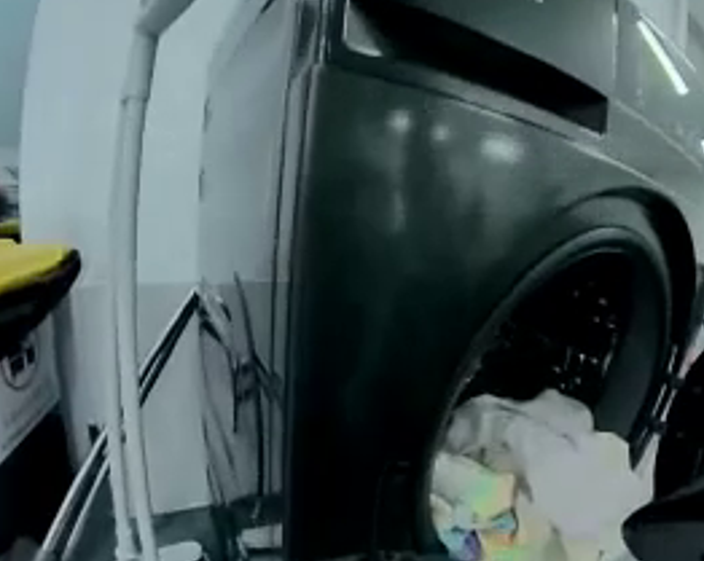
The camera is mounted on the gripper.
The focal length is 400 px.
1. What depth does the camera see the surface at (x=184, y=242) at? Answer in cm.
Around 81.1 cm.
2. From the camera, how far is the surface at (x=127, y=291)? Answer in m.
Around 0.372 m.
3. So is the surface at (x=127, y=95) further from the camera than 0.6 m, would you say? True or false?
False.
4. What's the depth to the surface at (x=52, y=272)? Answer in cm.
Around 62.4 cm.
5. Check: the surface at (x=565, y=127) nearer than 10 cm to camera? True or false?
False.
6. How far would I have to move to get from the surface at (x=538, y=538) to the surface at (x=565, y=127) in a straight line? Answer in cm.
Around 40.4 cm.
